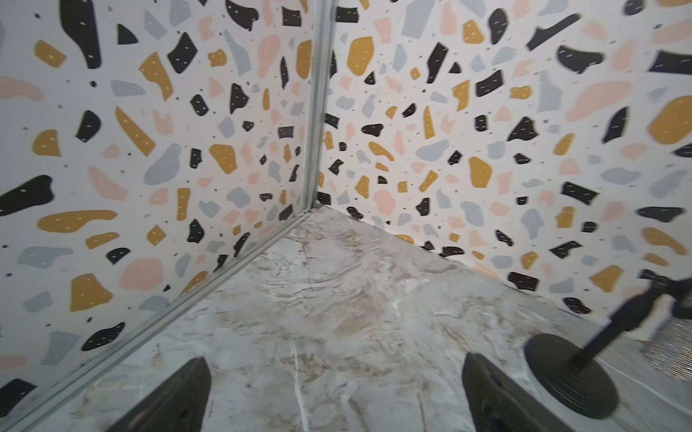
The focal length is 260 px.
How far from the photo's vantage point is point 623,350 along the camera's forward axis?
452 millimetres

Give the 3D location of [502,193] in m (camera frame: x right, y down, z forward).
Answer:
(0.308, -0.040, 0.518)

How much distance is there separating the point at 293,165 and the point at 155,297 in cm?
36.8

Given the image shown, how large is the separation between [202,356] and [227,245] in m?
0.226

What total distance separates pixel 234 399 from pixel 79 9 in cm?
40.0

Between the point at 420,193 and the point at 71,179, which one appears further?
the point at 420,193

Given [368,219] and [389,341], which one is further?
[368,219]

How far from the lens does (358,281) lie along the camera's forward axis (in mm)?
473

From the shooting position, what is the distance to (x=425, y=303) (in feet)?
1.499

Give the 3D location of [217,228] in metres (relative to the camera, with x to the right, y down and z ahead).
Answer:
(-0.238, 0.022, 0.466)

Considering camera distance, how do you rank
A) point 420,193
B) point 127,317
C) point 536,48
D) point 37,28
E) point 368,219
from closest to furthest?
point 37,28 → point 127,317 → point 536,48 → point 420,193 → point 368,219

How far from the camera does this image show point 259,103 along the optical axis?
0.464 metres

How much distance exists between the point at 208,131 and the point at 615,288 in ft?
2.504

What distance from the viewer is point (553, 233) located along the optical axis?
50.4cm

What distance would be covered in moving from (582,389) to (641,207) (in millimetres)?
296

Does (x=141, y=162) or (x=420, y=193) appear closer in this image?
(x=141, y=162)

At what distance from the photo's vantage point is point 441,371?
359mm

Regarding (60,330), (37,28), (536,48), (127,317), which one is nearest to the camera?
(37,28)

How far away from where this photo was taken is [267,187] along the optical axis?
55.8 cm

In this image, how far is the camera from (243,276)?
0.434 meters

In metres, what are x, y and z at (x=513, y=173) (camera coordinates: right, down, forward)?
(0.313, -0.074, 0.497)

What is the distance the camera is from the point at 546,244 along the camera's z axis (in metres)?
0.517

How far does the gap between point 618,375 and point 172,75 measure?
76.5cm
